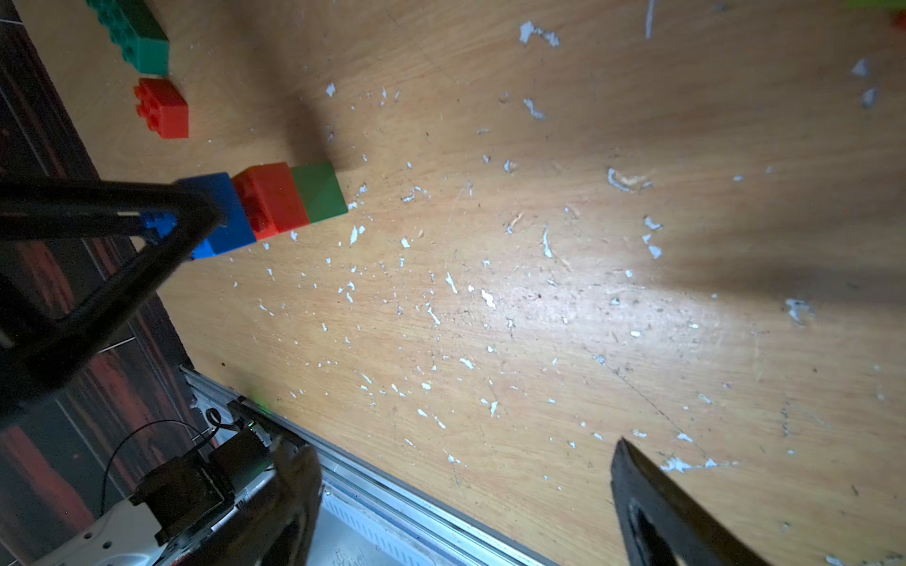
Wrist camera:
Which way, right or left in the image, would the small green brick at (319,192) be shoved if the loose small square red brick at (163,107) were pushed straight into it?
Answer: right
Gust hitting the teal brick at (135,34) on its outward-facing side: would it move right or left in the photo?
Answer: right
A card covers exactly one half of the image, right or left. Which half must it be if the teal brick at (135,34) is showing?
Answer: right
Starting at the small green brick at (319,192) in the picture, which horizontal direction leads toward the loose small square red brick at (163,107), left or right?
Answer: left
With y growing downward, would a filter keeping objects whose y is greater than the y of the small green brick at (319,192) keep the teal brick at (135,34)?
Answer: no
